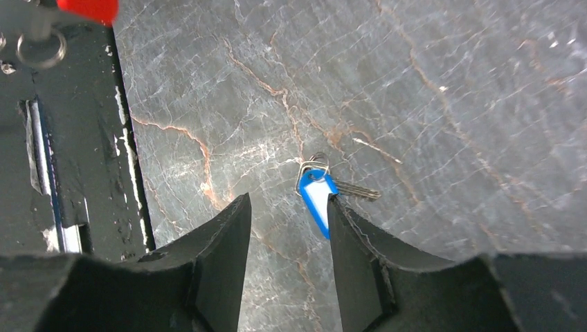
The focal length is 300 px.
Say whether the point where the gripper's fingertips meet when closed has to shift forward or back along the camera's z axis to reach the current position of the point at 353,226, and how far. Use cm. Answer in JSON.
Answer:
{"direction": "back", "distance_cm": 5.0}

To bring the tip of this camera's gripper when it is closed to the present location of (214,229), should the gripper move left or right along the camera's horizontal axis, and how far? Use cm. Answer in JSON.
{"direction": "left", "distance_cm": 2.3}

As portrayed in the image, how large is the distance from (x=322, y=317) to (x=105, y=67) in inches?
9.12

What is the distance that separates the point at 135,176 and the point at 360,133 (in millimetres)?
158

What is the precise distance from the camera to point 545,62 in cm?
18.9

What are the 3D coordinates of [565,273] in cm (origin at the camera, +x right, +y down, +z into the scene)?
(2.9, 1.1, 3.2)

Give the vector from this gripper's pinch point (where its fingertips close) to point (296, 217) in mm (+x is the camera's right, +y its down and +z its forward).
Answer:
(5, 16, 43)

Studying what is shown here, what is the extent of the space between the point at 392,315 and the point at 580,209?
0.627ft

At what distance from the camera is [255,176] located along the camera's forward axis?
0.652 feet

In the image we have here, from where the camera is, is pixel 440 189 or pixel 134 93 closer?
pixel 440 189

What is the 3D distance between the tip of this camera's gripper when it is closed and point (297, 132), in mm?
64

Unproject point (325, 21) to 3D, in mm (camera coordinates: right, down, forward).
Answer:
(23, -102, 207)

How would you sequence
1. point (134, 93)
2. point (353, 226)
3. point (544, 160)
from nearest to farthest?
1. point (353, 226)
2. point (544, 160)
3. point (134, 93)

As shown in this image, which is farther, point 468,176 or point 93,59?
point 93,59

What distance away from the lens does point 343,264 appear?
107mm

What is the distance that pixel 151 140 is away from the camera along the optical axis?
8.27 inches

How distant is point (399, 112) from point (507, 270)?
0.575ft

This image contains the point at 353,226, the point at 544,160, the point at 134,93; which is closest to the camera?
the point at 353,226

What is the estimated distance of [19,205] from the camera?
0.21 metres

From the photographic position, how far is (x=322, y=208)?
18.7 cm

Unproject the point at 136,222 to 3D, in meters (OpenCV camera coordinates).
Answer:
(-0.106, 0.038, 0.203)

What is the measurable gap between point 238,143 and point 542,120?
0.19 m

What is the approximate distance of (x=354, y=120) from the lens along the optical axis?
197 mm

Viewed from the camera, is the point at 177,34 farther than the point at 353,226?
Yes

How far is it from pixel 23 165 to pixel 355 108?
0.24 metres

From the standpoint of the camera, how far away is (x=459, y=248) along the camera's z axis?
180 mm

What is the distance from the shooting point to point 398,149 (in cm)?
19.1
